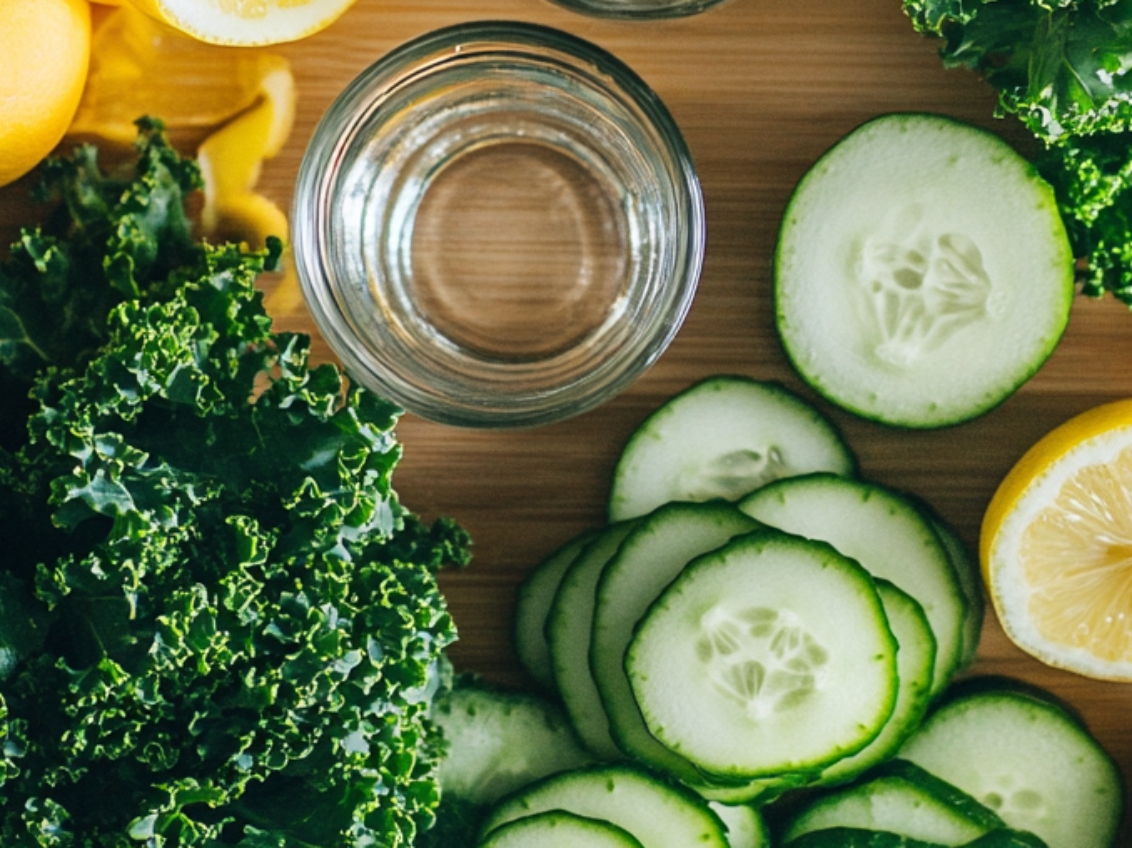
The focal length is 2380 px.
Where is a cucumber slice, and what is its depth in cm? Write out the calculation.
Location: (920, 271)
Edges: (890, 423), (949, 121)
Size in pixels = sqrt((949 - 890)**2 + (423 - 121)**2) = 308 px
Physical size ~ 6.5 cm
Depth = focal length * physical size / size in pixels = 2380 * 6.5 / 308 = 50.2 cm
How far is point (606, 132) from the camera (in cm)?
51.2
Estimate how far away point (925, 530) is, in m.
0.51
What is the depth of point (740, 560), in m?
0.49
